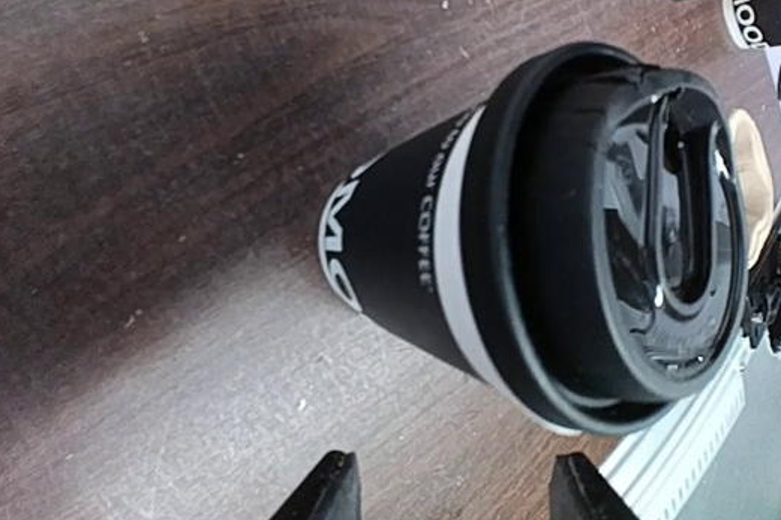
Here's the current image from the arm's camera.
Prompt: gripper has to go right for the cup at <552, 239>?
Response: yes

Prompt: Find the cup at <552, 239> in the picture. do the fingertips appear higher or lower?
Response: In the picture, the fingertips appear lower than the cup at <552, 239>.

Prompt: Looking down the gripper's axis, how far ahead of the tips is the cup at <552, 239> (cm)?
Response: Looking down the gripper's axis, the fingertips are behind the cup at <552, 239> by 0.9 cm.

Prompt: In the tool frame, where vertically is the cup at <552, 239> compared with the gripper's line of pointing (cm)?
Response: The up/down move of the end effector in its own frame that lines it up with the cup at <552, 239> is 5.0 cm up.

